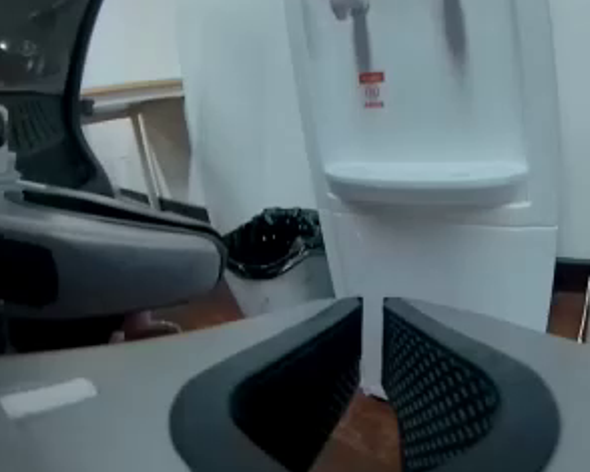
From this vantage point, how far off is the point at <273, 278> (cm)? Leave out the unit.
55.1
What depth does the camera see the point at <245, 181> at (cm)? Leave out the unit.
86.4
Is the point at <560, 7> nearer to the point the photo was taken from than the point at <271, 119>? True or false?
True.
Tell me the distance from the viewpoint to the point at <362, 3>. [cm] Leave out the unit.
26.4
Looking at this photo, is the point at <466, 71> or the point at <195, 125> farther from where the picture was taken?
point at <195, 125>
Measure the straight-line distance from the point at <273, 278> to the point at <362, 3>. [cm] Leave out the unit.
44.7
